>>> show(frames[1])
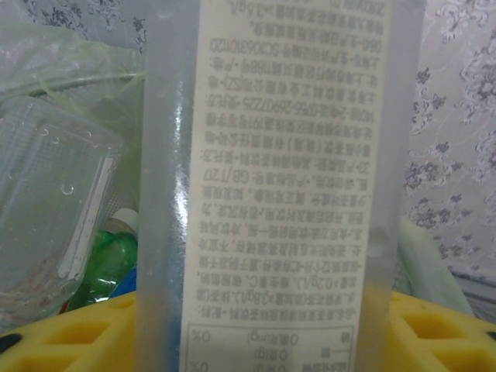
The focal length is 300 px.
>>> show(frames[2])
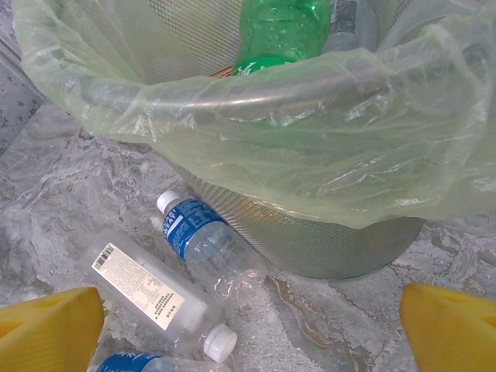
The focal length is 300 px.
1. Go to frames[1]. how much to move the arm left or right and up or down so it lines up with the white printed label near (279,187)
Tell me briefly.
The offset is 0.5 centimeters to the right and 4.7 centimeters up.
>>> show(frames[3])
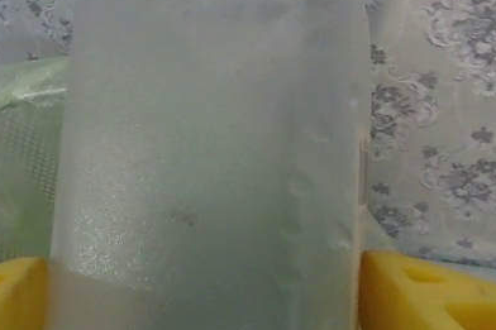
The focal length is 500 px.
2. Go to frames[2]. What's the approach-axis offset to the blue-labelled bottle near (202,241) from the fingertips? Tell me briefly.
It's 18.9 centimeters.
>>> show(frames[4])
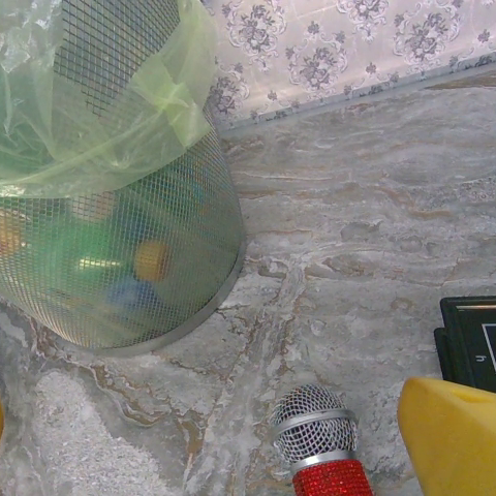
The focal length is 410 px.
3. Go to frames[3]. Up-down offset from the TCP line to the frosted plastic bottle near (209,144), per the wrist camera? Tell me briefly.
Go 2.5 centimeters up.
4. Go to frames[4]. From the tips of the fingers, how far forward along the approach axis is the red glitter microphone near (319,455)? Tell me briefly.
About 7.5 centimeters along the axis.
